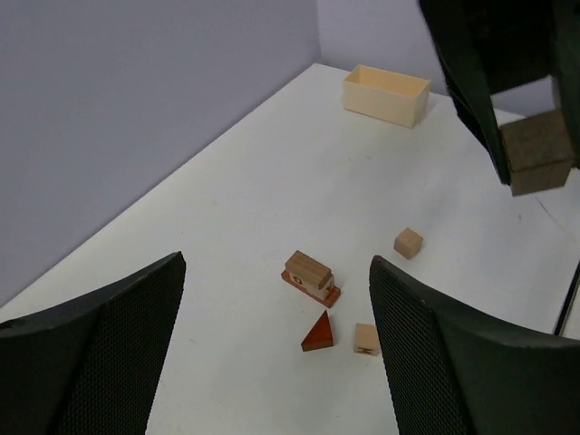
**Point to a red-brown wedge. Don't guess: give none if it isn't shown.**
(x=318, y=333)

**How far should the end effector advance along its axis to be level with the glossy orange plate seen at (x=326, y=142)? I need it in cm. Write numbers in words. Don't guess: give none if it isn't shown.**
none

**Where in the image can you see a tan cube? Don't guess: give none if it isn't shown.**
(x=366, y=338)

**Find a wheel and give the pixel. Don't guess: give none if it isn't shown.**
none

